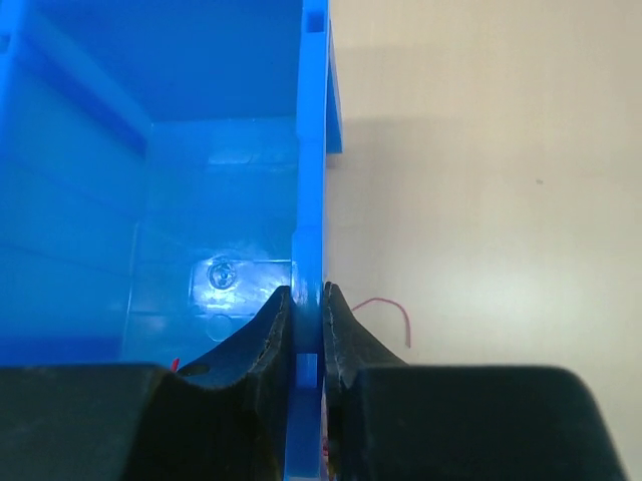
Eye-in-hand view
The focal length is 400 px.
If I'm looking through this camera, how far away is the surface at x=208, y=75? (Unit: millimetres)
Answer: 235 mm
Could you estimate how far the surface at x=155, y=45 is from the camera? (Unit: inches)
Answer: 8.3 in
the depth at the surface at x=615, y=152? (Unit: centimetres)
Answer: 26.3 cm
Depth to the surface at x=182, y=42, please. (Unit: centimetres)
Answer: 20.9 cm
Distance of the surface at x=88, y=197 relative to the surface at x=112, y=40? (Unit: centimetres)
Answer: 8.5 cm
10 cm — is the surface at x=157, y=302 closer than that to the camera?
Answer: no
